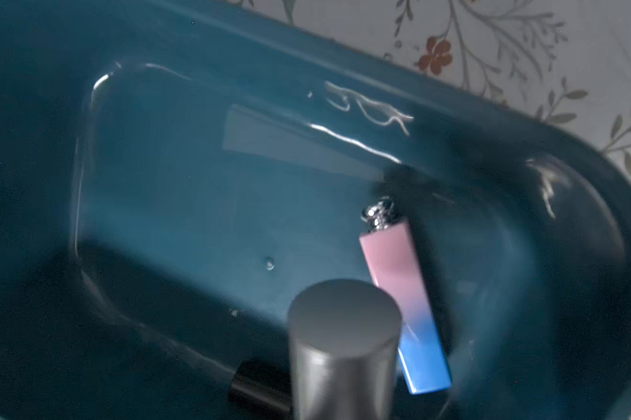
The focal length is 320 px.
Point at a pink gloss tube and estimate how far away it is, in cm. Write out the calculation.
Position in the image: (387, 244)
Edges: (376, 203), (428, 392)
Size in pixels = √((428 − 376)² + (392 − 203)²) = 196 px
Actual size ≈ 7.6 cm
Distance from the camera = focal length × actual size / size in pixels = 320 × 7.6 / 196 = 12.4 cm
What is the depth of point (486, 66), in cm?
12.7
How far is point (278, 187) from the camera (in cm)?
14.8
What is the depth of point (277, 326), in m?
0.165
